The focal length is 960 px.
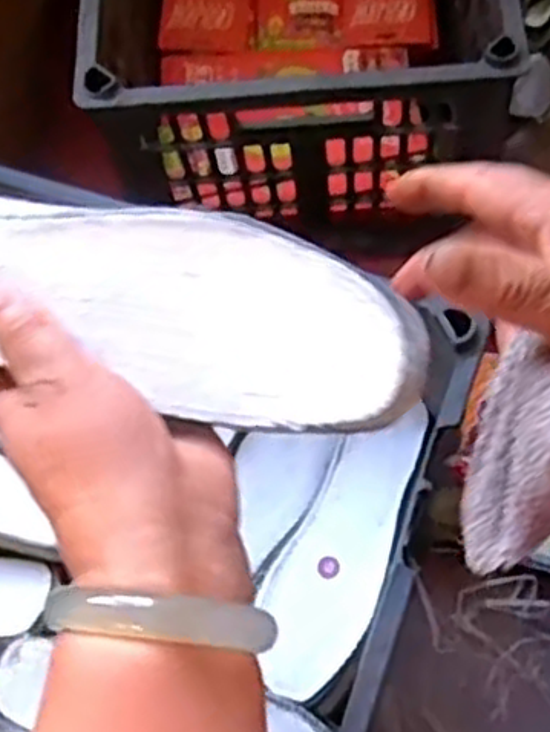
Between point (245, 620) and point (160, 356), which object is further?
point (160, 356)

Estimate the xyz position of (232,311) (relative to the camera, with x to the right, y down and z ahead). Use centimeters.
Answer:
(-1.5, -2.0, 34.5)

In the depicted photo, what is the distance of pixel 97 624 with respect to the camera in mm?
301

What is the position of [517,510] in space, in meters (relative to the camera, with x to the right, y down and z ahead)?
(0.078, 0.046, 0.307)

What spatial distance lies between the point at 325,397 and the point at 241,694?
100mm

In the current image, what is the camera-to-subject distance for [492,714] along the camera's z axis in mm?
756

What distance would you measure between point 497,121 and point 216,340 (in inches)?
20.59

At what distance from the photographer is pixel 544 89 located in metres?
0.76

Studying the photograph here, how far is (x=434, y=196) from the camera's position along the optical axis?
1.186ft

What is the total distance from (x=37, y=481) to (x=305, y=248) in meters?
0.12

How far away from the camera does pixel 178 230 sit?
344mm

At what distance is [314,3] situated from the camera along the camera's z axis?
99.0 cm

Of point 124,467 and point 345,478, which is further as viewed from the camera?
point 345,478

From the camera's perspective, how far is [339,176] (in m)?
0.84

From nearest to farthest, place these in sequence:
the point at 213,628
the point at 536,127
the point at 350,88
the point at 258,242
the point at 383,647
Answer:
the point at 213,628
the point at 258,242
the point at 383,647
the point at 350,88
the point at 536,127

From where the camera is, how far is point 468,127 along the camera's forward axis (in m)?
0.79

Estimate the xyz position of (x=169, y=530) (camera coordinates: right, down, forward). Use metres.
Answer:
(-0.034, 0.052, 0.314)

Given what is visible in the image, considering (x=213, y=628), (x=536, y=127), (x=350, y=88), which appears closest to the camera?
(x=213, y=628)

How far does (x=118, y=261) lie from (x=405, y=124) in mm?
475

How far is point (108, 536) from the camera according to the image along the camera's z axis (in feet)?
1.02

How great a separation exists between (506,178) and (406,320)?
6.4cm

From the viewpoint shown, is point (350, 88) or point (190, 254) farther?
point (350, 88)
